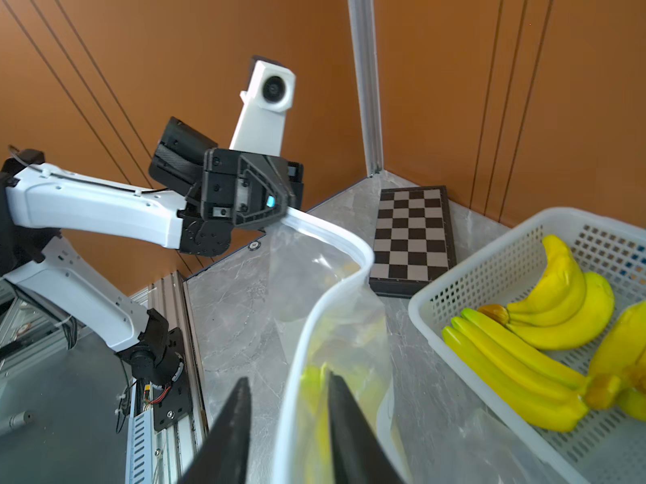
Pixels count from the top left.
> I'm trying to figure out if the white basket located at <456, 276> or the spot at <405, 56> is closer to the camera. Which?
white basket located at <456, 276>
